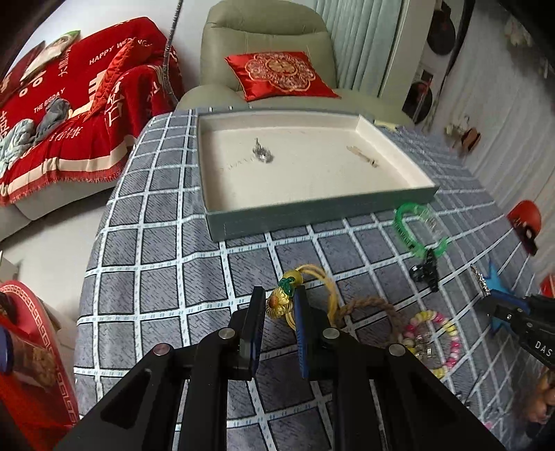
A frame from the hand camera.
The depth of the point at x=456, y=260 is 8 inches.
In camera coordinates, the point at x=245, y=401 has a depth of 4 inches.
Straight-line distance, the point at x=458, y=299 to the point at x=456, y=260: 2 inches.
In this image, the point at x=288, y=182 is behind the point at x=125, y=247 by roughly 3 inches.
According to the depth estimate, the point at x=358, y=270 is 7 inches from the camera.
